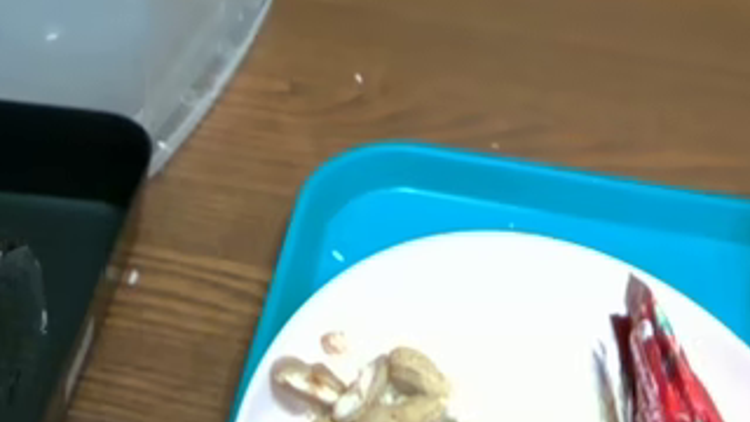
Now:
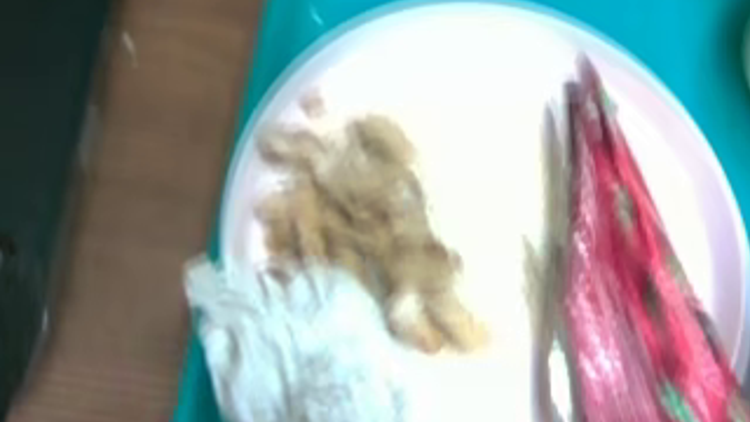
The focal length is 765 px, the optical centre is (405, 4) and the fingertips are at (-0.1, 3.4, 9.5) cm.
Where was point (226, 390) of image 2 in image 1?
out of view
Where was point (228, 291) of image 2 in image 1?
out of view
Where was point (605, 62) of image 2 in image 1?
[657, 289]
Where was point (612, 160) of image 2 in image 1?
[679, 386]
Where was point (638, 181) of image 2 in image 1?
[711, 409]
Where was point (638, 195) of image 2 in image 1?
[713, 421]
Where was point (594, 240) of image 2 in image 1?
out of view
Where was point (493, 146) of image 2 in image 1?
[538, 384]
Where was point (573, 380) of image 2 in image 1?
out of view
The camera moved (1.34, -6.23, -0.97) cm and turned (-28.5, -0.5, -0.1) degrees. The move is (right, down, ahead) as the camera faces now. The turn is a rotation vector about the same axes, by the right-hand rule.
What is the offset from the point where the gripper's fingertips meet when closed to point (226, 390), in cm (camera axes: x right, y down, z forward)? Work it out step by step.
Same point in image 1: out of view, so can't triangulate
Depth ≈ 20.6 cm
Right of the camera = (x − centre x) × depth ÷ focal length = (226 − 405) × 20.6 ÷ 765 = -4.8 cm
Down from the camera = (y − centre y) × depth ÷ focal length = (390 − 4) × 20.6 ÷ 765 = 10.4 cm
Offset = (right, down, depth) − fingertips = (-4.8, 10.4, 20.6) − (-0.1, 3.4, 9.5) = (-4.7, 7.0, 11.1) cm
If I closed now, would that point be between the fingertips? no
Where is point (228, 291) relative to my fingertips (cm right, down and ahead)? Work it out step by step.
Same point in image 1: out of view, so can't triangulate
Depth ≈ 21.7 cm
Right of the camera = (x − centre x) × depth ÷ focal length = (228 − 405) × 21.7 ÷ 765 = -5.0 cm
Down from the camera = (y − centre y) × depth ÷ focal length = (291 − 4) × 21.7 ÷ 765 = 8.1 cm
Offset = (right, down, depth) − fingertips = (-5.0, 8.1, 21.7) − (-0.1, 3.4, 9.5) = (-4.9, 4.7, 12.2) cm
If I closed now, would that point be between the fingertips? no
